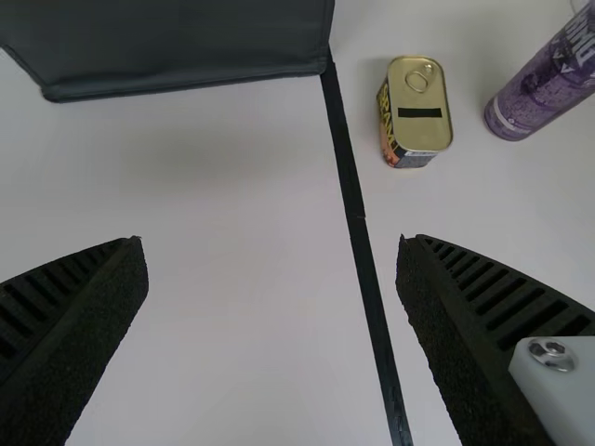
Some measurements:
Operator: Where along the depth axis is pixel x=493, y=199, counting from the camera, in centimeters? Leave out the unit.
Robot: 37.6
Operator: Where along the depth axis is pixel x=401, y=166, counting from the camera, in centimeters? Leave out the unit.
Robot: 37.0
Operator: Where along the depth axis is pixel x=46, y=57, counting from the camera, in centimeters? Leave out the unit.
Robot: 32.9
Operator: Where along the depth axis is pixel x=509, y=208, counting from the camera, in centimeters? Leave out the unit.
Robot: 37.5
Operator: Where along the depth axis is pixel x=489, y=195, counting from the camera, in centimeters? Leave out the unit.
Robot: 37.7
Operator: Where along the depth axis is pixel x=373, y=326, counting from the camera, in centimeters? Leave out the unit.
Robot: 34.0
